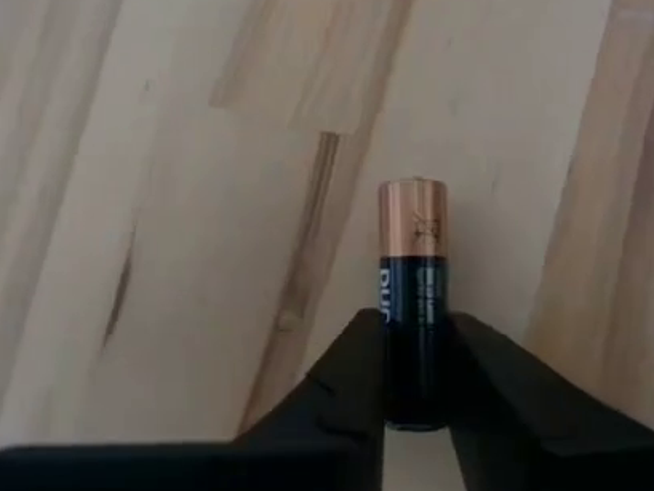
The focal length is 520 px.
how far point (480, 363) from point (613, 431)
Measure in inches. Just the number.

0.9

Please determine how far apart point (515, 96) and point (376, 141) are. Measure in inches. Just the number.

1.2

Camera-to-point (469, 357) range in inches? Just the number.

3.2

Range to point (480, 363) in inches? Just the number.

3.0

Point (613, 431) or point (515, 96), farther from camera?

point (515, 96)

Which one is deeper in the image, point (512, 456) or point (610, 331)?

point (610, 331)

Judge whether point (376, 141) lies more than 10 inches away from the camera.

No

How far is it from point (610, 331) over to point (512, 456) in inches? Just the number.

1.9

